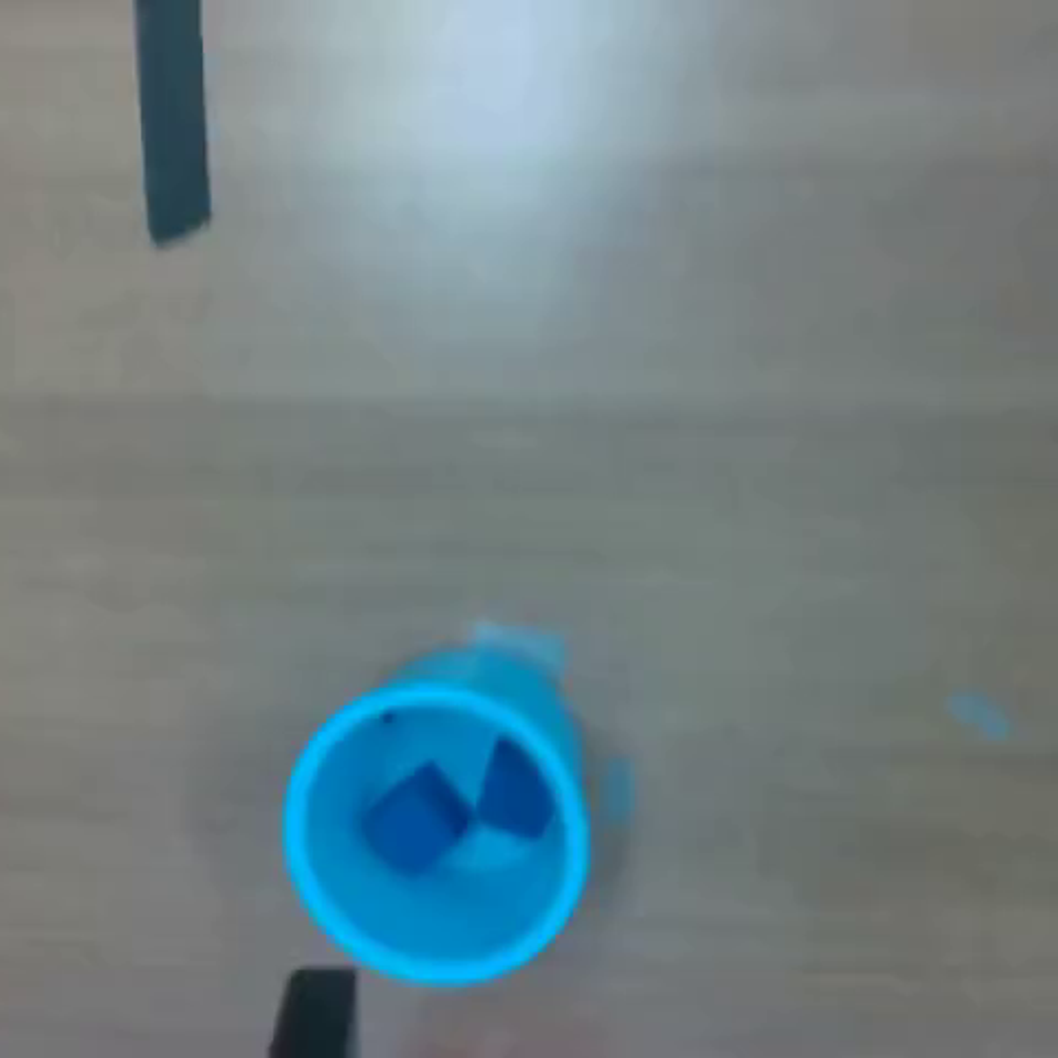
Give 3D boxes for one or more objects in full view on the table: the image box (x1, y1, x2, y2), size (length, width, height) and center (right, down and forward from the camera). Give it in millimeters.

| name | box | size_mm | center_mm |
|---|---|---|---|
| blue cup | [282, 644, 591, 985] | [100, 96, 75] | [-26, 93, 463] |

